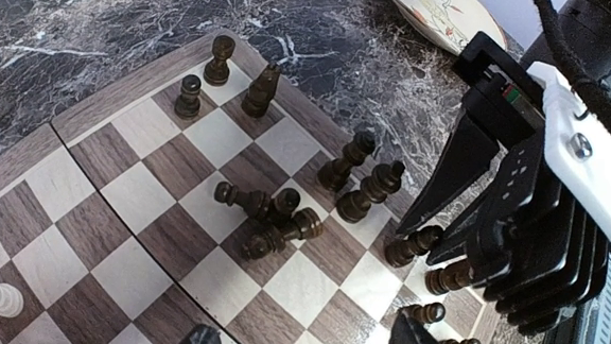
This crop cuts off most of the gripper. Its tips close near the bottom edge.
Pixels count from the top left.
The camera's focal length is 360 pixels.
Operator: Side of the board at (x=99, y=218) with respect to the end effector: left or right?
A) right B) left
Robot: B
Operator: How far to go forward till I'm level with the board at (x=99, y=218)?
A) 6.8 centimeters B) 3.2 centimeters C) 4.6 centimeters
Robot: A
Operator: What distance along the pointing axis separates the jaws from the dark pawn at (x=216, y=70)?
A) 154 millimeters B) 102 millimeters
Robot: A
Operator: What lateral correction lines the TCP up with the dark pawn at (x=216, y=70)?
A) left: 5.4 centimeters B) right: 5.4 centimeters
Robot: A
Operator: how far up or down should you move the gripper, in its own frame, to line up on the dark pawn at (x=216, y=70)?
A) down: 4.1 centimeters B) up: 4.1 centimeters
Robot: B
